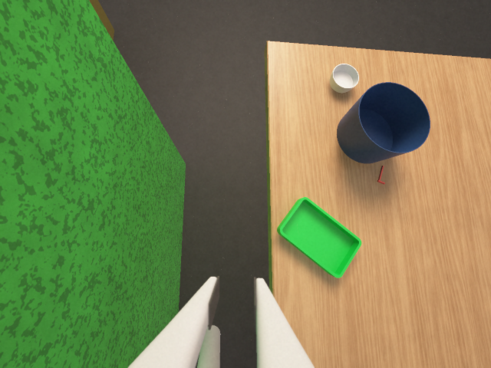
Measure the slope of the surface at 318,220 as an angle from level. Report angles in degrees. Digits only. 1
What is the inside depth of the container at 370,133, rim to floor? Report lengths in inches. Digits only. 3
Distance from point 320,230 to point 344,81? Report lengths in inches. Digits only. 11
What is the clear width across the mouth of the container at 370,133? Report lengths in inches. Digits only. 5
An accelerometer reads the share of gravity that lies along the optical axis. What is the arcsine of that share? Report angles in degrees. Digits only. 78
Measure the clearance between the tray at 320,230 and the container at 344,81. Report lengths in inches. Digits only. 9
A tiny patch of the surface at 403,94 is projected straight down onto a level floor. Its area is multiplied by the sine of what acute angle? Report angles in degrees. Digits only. 3
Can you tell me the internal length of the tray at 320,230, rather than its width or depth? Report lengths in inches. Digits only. 4
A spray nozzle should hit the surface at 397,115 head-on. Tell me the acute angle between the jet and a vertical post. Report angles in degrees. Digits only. 85
